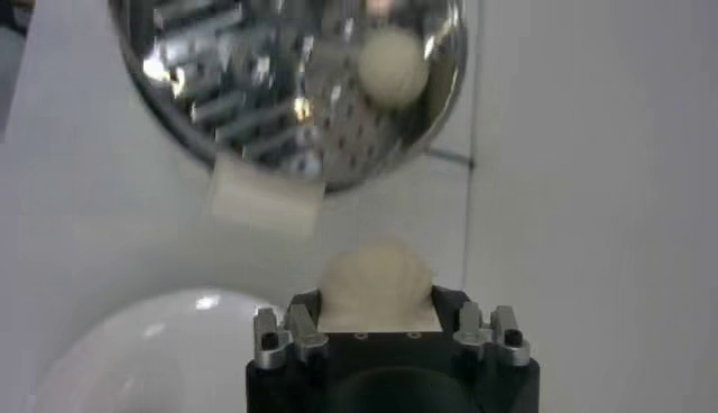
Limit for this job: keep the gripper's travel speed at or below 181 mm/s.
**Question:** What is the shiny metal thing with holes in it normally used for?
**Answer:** It is normally used for steaming or draining food.

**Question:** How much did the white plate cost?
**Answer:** Can't tell from the photo.

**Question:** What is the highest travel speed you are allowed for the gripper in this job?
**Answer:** The highest allowed travel speed is 181 mm/s.

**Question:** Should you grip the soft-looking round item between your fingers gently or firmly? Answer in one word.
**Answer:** Gently

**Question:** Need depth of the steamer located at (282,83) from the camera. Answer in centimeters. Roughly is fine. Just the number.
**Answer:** 35

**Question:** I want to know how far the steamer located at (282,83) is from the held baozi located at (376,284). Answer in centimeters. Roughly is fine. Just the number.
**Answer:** 23

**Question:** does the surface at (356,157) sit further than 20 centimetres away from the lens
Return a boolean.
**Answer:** True

